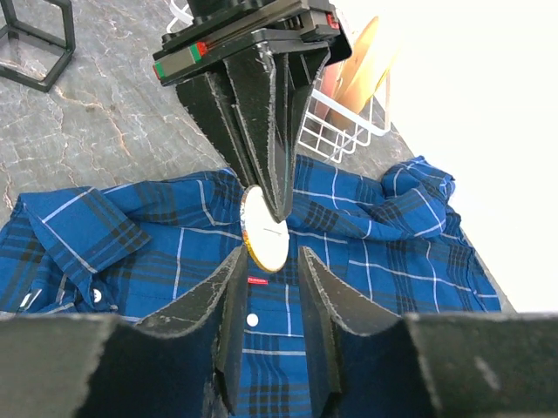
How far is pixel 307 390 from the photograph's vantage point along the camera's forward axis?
330 mm

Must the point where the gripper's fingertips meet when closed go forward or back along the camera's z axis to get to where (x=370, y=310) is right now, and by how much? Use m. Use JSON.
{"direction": "back", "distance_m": 0.067}

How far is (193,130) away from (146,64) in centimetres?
12.2

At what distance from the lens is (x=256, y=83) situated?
0.490 ft

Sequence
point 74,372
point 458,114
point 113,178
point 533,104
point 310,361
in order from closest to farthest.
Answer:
point 74,372
point 310,361
point 113,178
point 533,104
point 458,114

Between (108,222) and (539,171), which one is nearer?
(108,222)

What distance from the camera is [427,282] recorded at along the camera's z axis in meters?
0.504

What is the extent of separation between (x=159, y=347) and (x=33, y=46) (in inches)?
19.52

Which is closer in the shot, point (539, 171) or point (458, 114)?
point (539, 171)

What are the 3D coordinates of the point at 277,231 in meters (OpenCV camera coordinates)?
(0.000, 0.011, 0.176)

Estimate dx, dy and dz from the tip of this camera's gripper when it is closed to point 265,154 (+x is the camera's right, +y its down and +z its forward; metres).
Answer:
(-0.004, -0.047, 0.014)

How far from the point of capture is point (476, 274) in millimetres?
563

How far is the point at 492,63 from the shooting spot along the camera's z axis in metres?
0.558

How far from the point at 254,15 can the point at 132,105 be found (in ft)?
1.089

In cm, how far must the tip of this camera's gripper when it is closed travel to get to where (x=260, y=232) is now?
1.7

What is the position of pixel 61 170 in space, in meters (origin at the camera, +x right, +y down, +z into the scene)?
(-0.221, -0.041, 0.346)

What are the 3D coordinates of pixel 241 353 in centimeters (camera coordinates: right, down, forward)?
(-1.3, 5.3, 12.6)

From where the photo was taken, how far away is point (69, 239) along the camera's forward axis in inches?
11.46

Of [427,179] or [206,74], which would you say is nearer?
[206,74]

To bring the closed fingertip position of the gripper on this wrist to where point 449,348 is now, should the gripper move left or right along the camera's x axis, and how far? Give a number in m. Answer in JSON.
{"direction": "right", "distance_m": 0.018}

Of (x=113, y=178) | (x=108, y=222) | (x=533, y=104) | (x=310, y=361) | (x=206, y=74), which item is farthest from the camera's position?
(x=533, y=104)

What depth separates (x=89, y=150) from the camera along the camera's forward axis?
0.370 metres

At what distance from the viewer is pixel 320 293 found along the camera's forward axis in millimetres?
94

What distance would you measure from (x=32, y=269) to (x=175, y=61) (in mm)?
233

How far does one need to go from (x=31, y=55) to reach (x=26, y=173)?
0.536ft

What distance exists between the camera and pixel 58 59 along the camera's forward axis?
0.398 m

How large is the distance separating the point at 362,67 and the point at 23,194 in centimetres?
40.2
